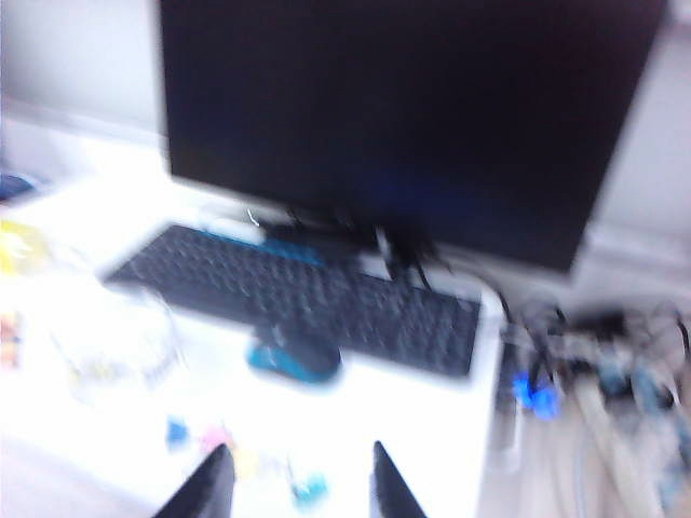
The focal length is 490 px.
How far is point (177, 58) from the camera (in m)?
0.60
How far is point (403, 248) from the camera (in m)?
0.68
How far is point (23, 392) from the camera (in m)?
0.44
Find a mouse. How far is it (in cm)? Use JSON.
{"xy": [286, 351], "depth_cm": 47.3}
